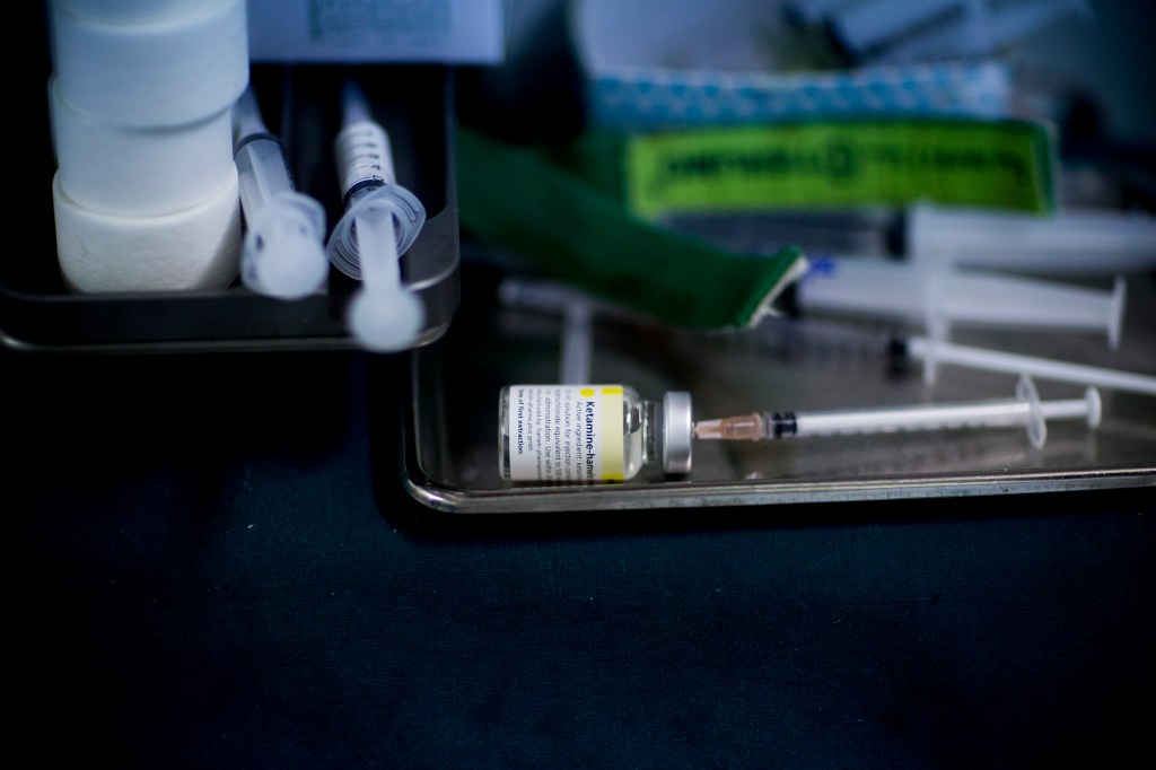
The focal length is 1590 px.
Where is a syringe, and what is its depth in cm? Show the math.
Pixel: (910, 419)
Edges: (694, 429), (1097, 408)
Span in pixels = √((1097 − 694)² + (429 − 408)²) = 404 px
Real span ≈ 10.6 cm
Depth = focal length × real span ÷ span in pixels = 1590 × 10.6 ÷ 404 = 41.7 cm
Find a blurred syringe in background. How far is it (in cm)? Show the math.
Pixel: (374, 232)
Edges: (355, 84), (390, 351)
Span in pixels = √((390 − 355)² + (351 − 84)²) = 269 px
Real span ≈ 6.0 cm
Depth = focal length × real span ÷ span in pixels = 1590 × 6.0 ÷ 269 = 35.5 cm
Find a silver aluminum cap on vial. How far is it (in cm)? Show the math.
Pixel: (676, 431)
Edges: (676, 391), (676, 472)
Span in pixels = 472 − 391 = 81 px
Real span ≈ 2.0 cm
Depth = focal length × real span ÷ span in pixels = 1590 × 2.0 ÷ 81 = 39.3 cm
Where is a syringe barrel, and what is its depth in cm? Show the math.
Pixel: (912, 419)
Edges: (797, 423), (1030, 412)
Span in pixels = √((1030 − 797)² + (423 − 412)²) = 233 px
Real span ≈ 6.1 cm
Depth = focal length × real span ÷ span in pixels = 1590 × 6.1 ÷ 233 = 41.6 cm
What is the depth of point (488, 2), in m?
0.410
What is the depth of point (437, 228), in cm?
35.9
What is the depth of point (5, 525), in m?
0.370
